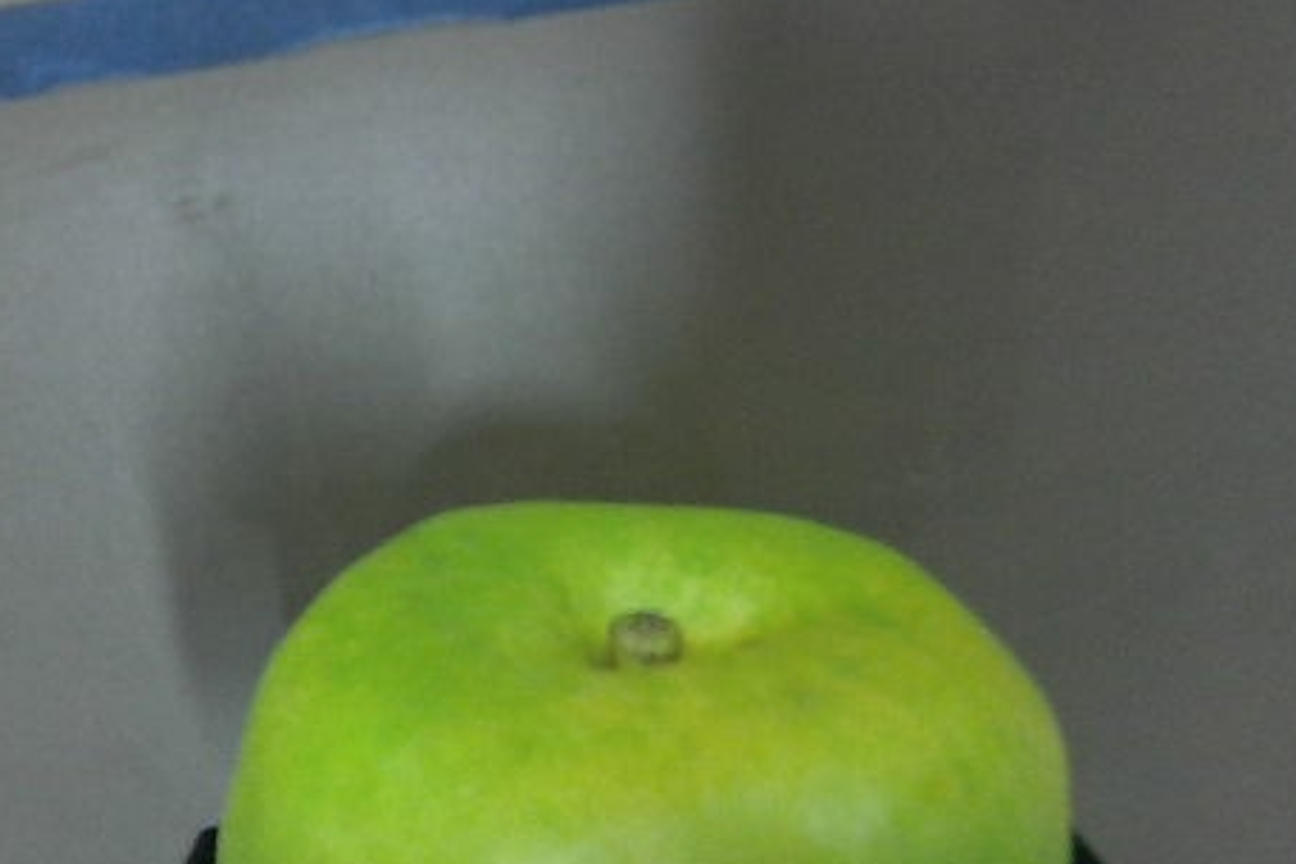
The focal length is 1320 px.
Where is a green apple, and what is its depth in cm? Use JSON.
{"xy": [612, 783], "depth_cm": 11.3}
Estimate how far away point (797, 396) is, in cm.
15.8
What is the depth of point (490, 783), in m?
0.114
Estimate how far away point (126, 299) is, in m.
0.157
